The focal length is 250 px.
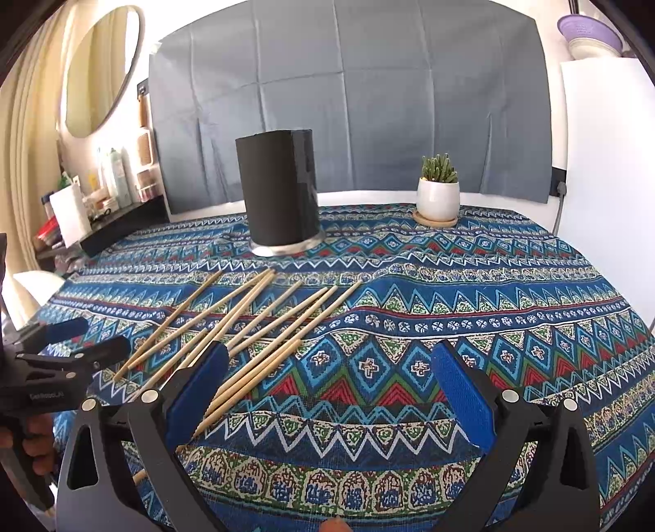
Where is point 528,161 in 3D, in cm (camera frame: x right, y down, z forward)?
(54.9, -30.2, 46.6)

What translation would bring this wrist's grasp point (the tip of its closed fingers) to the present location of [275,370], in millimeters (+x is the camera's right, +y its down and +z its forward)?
(-39, 34, 42)

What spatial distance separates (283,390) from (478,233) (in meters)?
0.364

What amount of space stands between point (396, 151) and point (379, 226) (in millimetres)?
269

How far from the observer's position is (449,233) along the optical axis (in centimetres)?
35.3

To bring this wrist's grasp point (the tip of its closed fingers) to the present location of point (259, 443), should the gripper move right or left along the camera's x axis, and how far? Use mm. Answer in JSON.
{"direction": "left", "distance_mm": 39}

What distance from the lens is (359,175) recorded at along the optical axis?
57.8 cm

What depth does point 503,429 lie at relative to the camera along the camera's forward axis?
0.048 meters

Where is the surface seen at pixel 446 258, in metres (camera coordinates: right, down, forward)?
(0.152, -0.019, 0.294)

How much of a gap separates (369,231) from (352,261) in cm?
11.0

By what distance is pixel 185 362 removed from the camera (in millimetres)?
173

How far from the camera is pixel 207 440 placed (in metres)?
0.116

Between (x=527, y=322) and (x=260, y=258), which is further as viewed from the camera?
(x=260, y=258)

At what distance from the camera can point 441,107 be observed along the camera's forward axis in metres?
0.454

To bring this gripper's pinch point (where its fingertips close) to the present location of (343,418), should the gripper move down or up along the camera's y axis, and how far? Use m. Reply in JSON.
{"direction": "down", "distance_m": 0.051}

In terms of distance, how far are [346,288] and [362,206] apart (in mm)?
292

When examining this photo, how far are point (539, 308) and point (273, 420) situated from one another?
0.260 metres

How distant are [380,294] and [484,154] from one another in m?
0.543

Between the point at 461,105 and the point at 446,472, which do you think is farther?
the point at 461,105

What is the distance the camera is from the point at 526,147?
1.475 ft

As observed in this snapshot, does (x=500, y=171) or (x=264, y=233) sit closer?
(x=264, y=233)

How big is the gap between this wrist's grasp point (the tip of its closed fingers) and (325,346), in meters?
0.051

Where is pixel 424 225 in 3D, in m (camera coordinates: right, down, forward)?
(0.165, -0.081, 0.398)

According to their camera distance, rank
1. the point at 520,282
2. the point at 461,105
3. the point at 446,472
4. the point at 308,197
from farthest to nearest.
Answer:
the point at 461,105 > the point at 308,197 > the point at 520,282 > the point at 446,472

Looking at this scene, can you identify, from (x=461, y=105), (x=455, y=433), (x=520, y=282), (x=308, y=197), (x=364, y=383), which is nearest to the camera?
(x=455, y=433)

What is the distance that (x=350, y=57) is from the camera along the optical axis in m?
0.424

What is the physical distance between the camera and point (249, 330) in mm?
206
